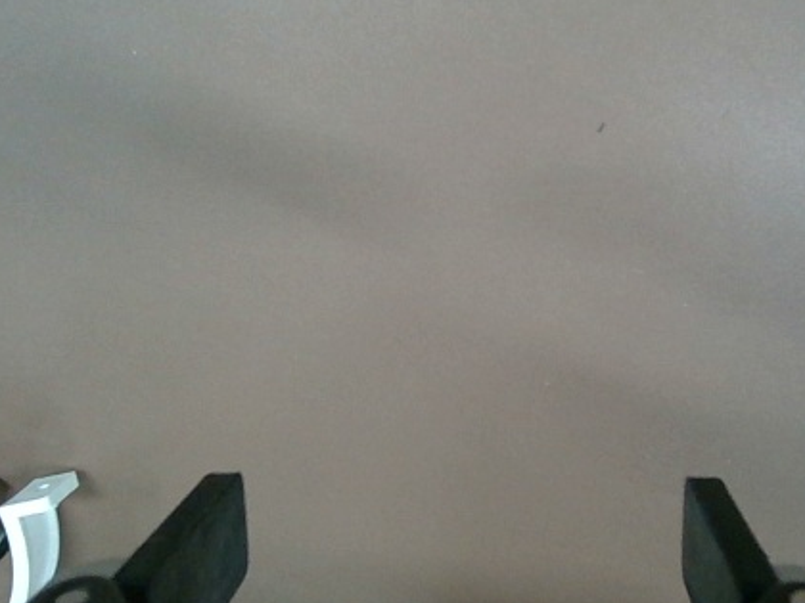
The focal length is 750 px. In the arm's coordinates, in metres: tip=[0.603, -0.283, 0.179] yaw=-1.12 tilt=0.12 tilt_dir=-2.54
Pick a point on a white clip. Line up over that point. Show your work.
White clip: pixel (29, 515)
Where the gripper would land: (480, 291)
Gap right in the picture ≈ -0.217 m
Gap up in the picture ≈ -0.101 m
Picture right, in the arm's axes = (cos(yaw), sin(yaw)) = (cos(-1.12), sin(-1.12)) = (0.436, -0.900)
Picture up, in the arm's axes = (-sin(yaw), cos(yaw)) = (0.900, 0.436)
Move = gap right · picture right + gap up · picture up = -0.217 · (0.436, -0.900) + (-0.101) · (0.900, 0.436) = (-0.186, 0.151) m
Target = tip + move = (0.603, -0.283) + (-0.186, 0.151) = (0.417, -0.132) m
Length of the move = √((-0.186)² + 0.151²) = 0.240 m
Lined up to begin with (within 0.02 m)? 0.240 ≥ 0.02, so no
